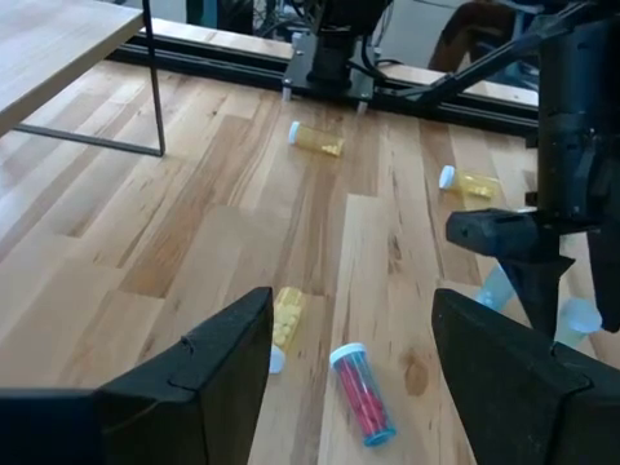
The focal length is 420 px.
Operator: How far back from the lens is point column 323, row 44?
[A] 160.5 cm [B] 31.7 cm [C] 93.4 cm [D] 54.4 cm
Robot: D
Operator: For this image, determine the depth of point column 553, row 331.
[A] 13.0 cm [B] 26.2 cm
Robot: B
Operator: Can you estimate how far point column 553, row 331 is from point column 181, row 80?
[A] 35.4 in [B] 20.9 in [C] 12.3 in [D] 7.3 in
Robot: B
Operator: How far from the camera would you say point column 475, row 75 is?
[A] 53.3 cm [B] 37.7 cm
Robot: A
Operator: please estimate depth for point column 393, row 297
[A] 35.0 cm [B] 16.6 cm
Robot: A
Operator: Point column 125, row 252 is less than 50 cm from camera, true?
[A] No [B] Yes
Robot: B
